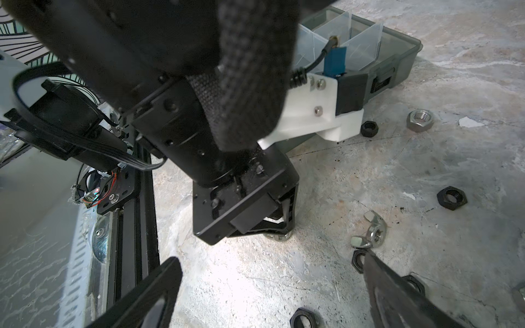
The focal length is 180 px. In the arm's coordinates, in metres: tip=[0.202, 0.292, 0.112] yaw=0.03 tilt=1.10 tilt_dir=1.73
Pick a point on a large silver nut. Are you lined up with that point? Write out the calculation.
Large silver nut: at (420, 120)
Spot straight below the gripper: (296, 281)
Error right in the picture ≈ 0.167 m
Error up in the picture ≈ 0.152 m
Picture right, in the arm's axes = (cos(yaw), sin(yaw)) = (cos(0.03), sin(0.03)) = (1.000, 0.030)
Picture up, in the arm's axes = (-sin(yaw), cos(yaw)) = (-0.030, 1.000)
Move = error right · picture right + error up · picture up = 0.167 · (1.000, 0.030) + 0.152 · (-0.030, 1.000) = (0.162, 0.157) m
Goal = tip + move = (0.202, 0.292) + (0.162, 0.157) = (0.364, 0.449) m
Length of the move = √(0.162² + 0.157²) = 0.226 m
Lined up (within 0.02 m)? 0.226 ≥ 0.02, so no
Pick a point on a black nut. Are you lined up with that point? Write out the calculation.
Black nut: at (451, 196)
Spot straight below the gripper: (296, 281)
Error right in the picture ≈ 0.157 m
Error up in the picture ≈ 0.061 m
Picture right, in the arm's axes = (cos(yaw), sin(yaw)) = (cos(0.03), sin(0.03)) = (1.000, 0.030)
Picture up, in the arm's axes = (-sin(yaw), cos(yaw)) = (-0.030, 1.000)
Move = error right · picture right + error up · picture up = 0.157 · (1.000, 0.030) + 0.061 · (-0.030, 1.000) = (0.155, 0.066) m
Goal = tip + move = (0.202, 0.292) + (0.155, 0.066) = (0.357, 0.358) m
Length of the move = √(0.155² + 0.066²) = 0.168 m
Lined up (within 0.02 m)? 0.168 ≥ 0.02, so no
